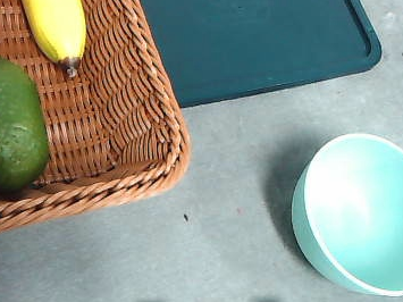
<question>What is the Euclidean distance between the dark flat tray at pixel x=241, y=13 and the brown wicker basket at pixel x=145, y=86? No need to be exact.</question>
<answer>0.16m</answer>
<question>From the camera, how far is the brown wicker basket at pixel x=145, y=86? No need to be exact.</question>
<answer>0.34m</answer>
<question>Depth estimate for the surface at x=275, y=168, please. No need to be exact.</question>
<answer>0.41m</answer>
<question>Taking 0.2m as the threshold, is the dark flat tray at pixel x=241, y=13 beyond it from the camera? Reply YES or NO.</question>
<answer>YES</answer>
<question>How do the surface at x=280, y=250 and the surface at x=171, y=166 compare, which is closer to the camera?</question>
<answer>the surface at x=171, y=166</answer>
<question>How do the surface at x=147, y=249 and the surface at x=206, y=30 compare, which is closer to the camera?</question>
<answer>the surface at x=147, y=249</answer>
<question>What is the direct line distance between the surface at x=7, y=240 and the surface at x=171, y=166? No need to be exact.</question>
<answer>0.11m</answer>
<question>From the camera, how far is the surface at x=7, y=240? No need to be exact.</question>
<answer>0.32m</answer>
